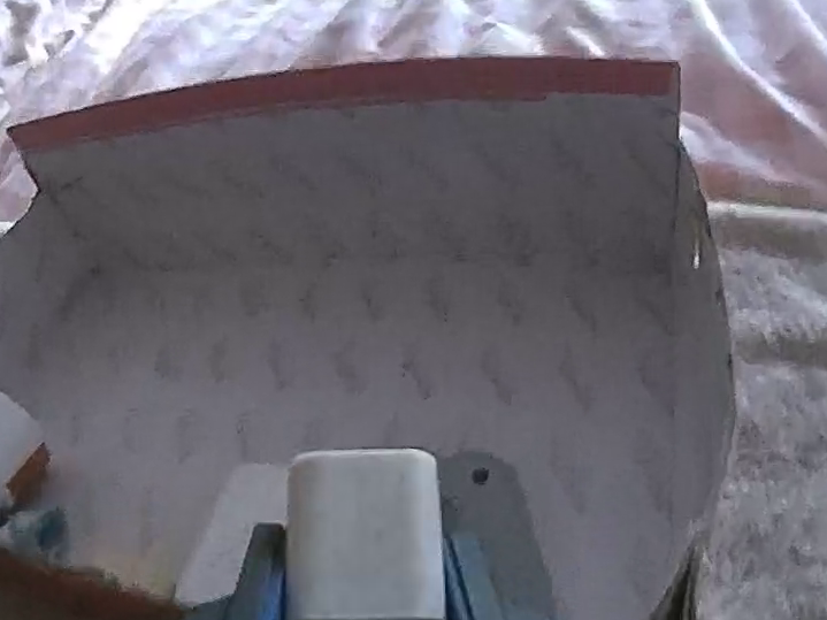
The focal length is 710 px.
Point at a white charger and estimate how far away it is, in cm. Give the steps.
Location: (367, 549)
Opposite edges: (285, 587), (445, 587)
Size in pixels = 445 - 285 = 160 px
Real size ≈ 2.4 cm
Distance = focal length * real size / size in pixels = 710 * 2.4 / 160 = 10.7 cm
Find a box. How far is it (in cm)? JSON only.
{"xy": [365, 89], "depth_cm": 22.2}
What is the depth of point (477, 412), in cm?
22.4
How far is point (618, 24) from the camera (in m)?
0.377
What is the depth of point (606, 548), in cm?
18.1
